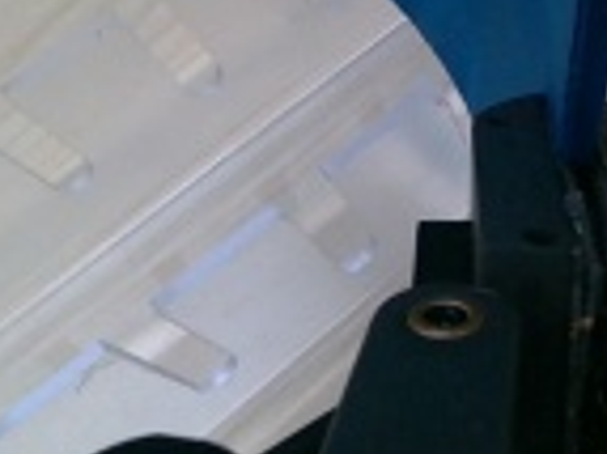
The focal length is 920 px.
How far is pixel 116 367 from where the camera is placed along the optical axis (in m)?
0.179

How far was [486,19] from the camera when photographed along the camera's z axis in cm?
13.8

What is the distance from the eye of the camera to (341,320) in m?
0.229

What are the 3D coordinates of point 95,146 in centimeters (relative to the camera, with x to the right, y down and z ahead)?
(-4.9, -2.0, 23.4)

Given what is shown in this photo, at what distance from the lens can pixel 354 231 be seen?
20.0 centimetres

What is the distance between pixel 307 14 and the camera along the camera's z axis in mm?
243

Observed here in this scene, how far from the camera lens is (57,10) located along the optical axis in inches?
12.01

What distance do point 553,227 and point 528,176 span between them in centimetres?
1.1

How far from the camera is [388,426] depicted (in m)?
0.063

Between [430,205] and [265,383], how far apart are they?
5.9 centimetres

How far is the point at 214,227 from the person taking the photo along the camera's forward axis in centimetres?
25.4

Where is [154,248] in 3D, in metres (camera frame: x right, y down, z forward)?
(-0.037, 0.005, 0.256)

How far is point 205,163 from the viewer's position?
260mm

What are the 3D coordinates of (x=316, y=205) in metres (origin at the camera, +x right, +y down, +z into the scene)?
(0.003, -0.004, 0.183)

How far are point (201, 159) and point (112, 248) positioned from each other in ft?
0.107

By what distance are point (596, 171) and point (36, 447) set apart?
12.6cm

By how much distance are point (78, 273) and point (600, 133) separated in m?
0.186
